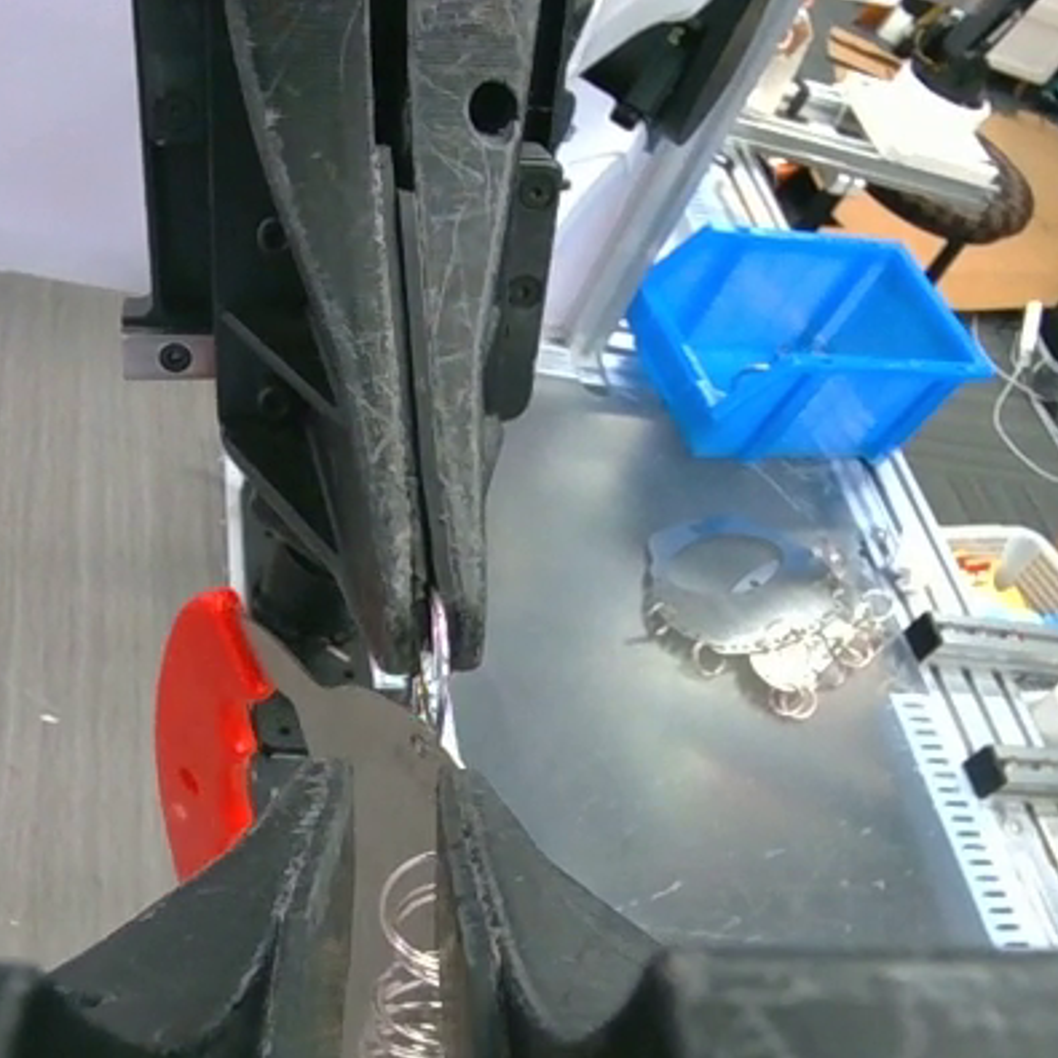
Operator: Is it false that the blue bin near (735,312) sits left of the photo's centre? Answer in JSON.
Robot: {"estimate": "yes"}
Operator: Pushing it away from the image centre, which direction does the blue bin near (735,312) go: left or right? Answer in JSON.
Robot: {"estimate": "right"}
